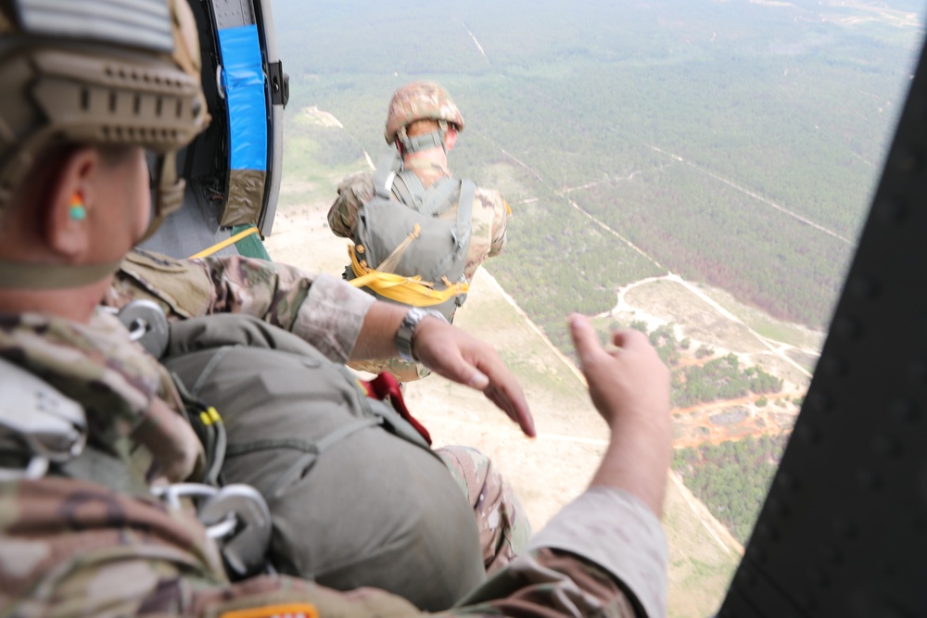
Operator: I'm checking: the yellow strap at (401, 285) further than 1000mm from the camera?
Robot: yes
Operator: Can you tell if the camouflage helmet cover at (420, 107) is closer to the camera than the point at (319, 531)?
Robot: no
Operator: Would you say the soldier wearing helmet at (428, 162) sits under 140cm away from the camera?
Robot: no
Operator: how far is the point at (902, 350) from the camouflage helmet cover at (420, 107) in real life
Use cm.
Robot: 198.3cm
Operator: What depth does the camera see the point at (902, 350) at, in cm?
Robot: 76.8cm
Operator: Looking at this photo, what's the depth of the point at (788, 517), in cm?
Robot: 86.2cm
